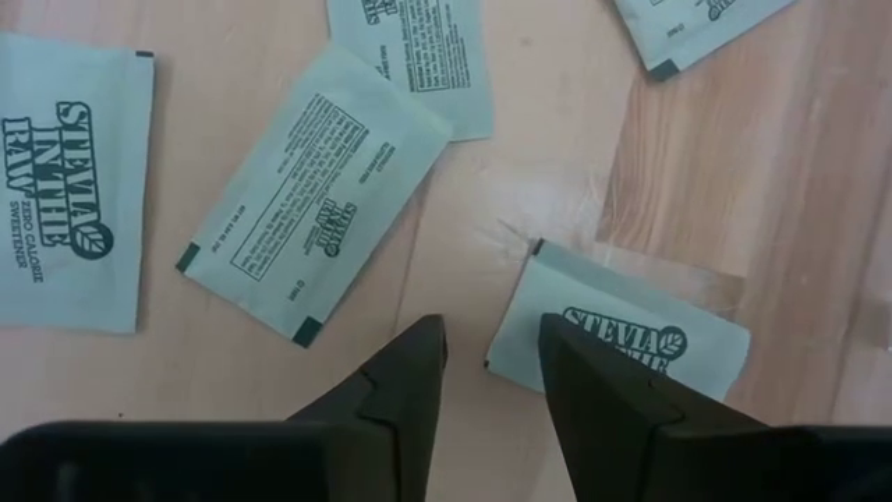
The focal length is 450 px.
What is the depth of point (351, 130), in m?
0.11
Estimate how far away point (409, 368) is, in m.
0.08
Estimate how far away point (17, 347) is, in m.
0.10
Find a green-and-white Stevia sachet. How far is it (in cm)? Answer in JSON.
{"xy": [679, 28], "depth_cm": 11.3}
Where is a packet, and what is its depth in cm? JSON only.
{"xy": [75, 89], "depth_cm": 9.9}
